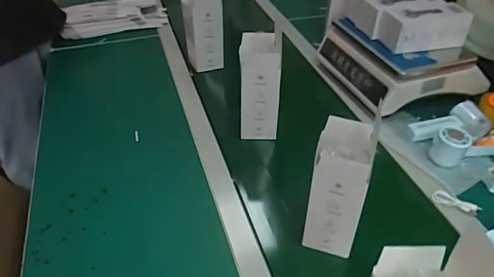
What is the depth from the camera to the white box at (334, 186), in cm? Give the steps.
Opposite edges: (353, 120), (324, 252)
Physical span across the view ≈ 19.3 cm
Apparent span = sqrt((353 - 324)^2 + (252 - 120)^2) = 135 px
Focal length ≈ 410 px
Depth = focal length * physical span / apparent span = 410 * 19.3 / 135 = 58.6 cm
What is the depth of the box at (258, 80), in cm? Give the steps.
Opposite edges: (260, 31), (260, 139)
Physical span across the view ≈ 21.1 cm
Apparent span = 139 - 31 = 108 px
Depth = focal length * physical span / apparent span = 410 * 21.1 / 108 = 80.1 cm
